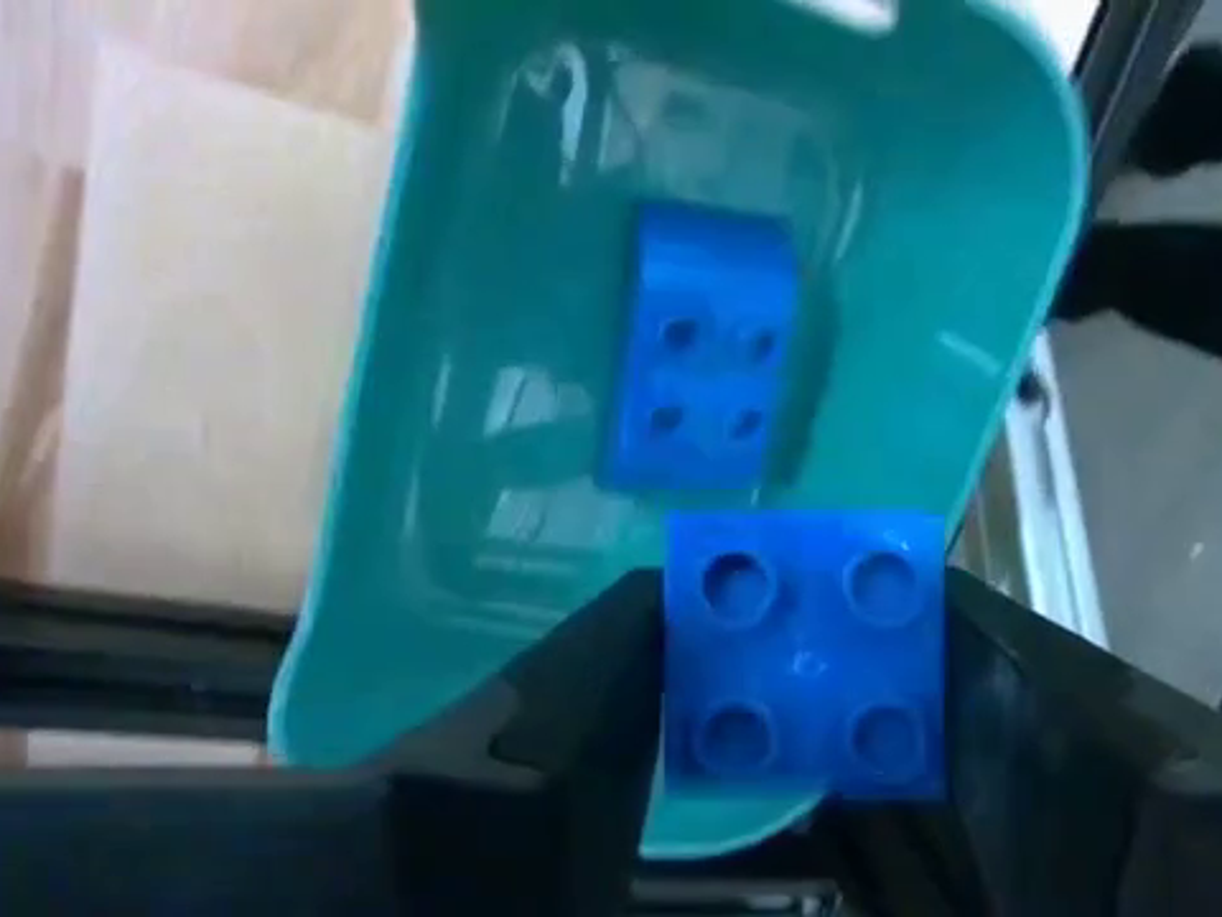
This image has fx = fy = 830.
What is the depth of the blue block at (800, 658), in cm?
9.3
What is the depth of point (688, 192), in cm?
17.0
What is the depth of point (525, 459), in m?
0.184
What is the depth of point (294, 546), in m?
0.183
